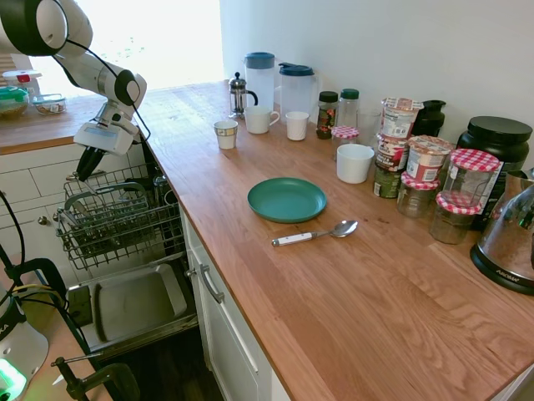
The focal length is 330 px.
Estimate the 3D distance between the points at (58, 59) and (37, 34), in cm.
36.2
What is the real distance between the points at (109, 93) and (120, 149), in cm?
14.7
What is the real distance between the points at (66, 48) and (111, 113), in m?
0.275
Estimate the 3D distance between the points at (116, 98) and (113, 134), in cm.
9.5
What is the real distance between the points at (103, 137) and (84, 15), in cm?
34.2
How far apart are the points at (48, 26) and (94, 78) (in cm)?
39.0
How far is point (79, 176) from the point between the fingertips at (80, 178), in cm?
1.6
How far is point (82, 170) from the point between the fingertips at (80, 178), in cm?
2.4
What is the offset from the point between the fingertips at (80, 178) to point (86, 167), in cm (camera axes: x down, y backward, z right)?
-2.9, 0.9, 2.2
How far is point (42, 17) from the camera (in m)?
0.470
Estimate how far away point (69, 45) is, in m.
0.640
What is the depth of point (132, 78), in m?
0.876
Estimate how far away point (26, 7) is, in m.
0.453
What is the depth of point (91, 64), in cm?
84.5
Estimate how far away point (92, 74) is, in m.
0.843
